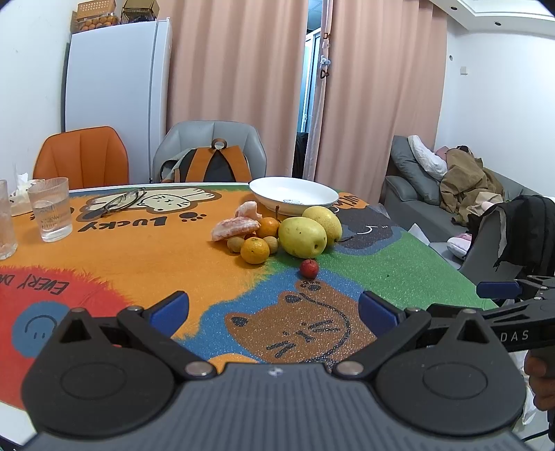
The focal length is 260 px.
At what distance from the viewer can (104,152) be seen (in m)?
0.952

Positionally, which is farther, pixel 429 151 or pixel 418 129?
pixel 418 129

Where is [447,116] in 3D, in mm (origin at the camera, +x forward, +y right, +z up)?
(2121, 1860, 1245)

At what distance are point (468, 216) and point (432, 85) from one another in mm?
1388

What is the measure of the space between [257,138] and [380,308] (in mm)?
1027

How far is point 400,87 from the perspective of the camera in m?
1.806

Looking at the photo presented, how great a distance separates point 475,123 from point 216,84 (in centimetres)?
240.3

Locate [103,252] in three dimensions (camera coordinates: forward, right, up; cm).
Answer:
(33.8, -26.8, -3.1)

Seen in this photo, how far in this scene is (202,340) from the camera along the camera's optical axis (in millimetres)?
232

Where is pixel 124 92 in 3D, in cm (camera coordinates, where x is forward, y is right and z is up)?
(94.7, -72.1, 66.9)

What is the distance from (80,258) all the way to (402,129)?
8.215 feet

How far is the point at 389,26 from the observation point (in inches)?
58.43

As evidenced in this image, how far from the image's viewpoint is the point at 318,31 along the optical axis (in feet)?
4.997

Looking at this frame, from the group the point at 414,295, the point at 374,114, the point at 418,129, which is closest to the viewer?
the point at 414,295

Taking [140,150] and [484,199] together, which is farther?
[484,199]

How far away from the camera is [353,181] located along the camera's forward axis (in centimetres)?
207.9

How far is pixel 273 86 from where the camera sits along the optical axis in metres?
1.568

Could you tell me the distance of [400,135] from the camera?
2.092 metres

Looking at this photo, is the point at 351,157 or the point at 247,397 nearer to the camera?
the point at 247,397

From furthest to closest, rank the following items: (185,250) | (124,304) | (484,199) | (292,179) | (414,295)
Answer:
(484,199)
(292,179)
(185,250)
(414,295)
(124,304)

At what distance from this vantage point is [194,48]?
4.274 feet

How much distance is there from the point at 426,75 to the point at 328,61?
3.764 ft

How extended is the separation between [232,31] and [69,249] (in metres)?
1.677
